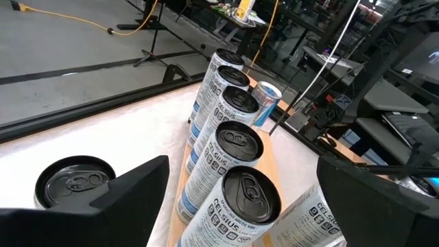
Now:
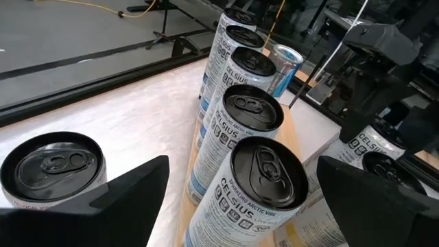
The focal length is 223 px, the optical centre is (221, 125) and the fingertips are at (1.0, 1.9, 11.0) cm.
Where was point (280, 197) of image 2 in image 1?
[259, 214]
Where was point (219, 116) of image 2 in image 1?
[212, 148]
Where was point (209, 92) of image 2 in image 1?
[200, 120]
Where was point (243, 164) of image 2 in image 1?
[231, 188]
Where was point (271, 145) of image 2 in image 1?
[253, 172]
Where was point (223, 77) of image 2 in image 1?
[215, 111]
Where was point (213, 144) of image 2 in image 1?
[205, 169]
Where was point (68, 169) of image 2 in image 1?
[88, 188]
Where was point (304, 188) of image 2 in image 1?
[277, 207]
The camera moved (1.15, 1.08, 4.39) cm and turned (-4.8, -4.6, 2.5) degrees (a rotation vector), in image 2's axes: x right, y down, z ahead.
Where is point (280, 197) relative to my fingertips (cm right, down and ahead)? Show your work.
Match in image 1: (259, 214)
Lens distortion: small
Without the rotation = (259, 214) rotated by (4.8, 4.6, -2.5) degrees = (280, 192)
Disparity in y = 192 - 197 = -5 px, too small to triangulate
Estimated depth ≈ 13.2 cm
Right of the camera = (x - centre x) * depth / focal length = (280 - 221) * 13.2 / 223 = 3.5 cm
Down from the camera = (y - centre y) * depth / focal length = (197 - 125) * 13.2 / 223 = 4.3 cm
Offset = (right, down, depth) - fingertips = (3.5, 4.3, 13.2) - (1.0, 1.9, 11.0) = (2.5, 2.4, 2.2) cm
Would the fingertips close on that exact spot? no
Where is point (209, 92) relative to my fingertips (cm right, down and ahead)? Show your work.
Match in image 1: (200, 120)
Lens distortion: small
Without the rotation = (200, 120) rotated by (4.8, 4.6, -2.5) degrees = (217, 102)
Disparity in y = 102 - 92 = 10 px
Pixels from centre = 102 - 125 = -23 px
Depth = (focal length * move down - pixels from centre * move ahead) / disparity = (223 * 1.08 - (-23) * 4.39) / 10 = (240.84 - (-100.97)) / 10 = 341.81 / 10 = 34.2 cm
Right of the camera = (x - centre x) * depth / focal length = (209 - 221) * 34.2 / 223 = -1.8 cm
Down from the camera = (y - centre y) * depth / focal length = (92 - 125) * 34.2 / 223 = -5.1 cm
Offset = (right, down, depth) - fingertips = (-1.8, -5.1, 34.2) - (1.0, 1.9, 11.0) = (-2.8, -7.0, 23.2) cm
Would the fingertips close on that exact spot? no
